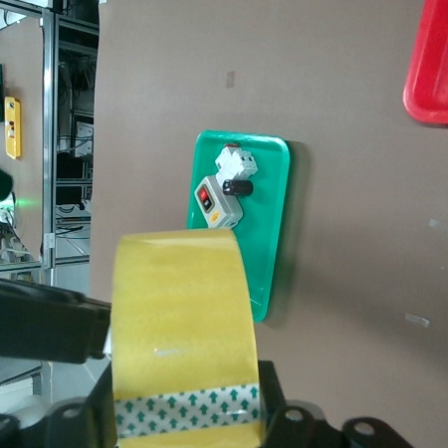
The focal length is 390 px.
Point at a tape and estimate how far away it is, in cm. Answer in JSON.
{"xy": [183, 342], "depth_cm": 12.7}
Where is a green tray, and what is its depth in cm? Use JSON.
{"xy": [256, 231], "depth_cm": 71.9}
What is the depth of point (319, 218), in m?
0.612
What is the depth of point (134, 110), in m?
1.061
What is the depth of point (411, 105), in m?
0.461
